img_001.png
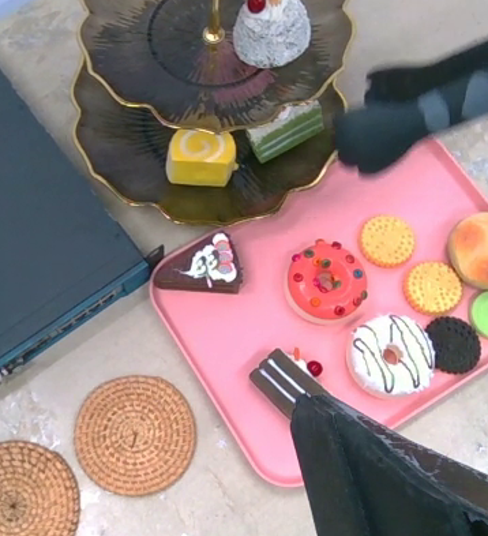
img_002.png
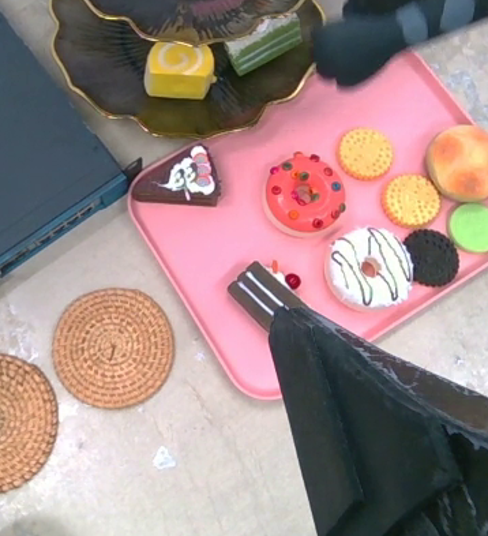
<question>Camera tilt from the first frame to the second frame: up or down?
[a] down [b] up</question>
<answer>[a]</answer>
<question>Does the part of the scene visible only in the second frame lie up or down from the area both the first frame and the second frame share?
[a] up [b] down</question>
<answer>[b]</answer>
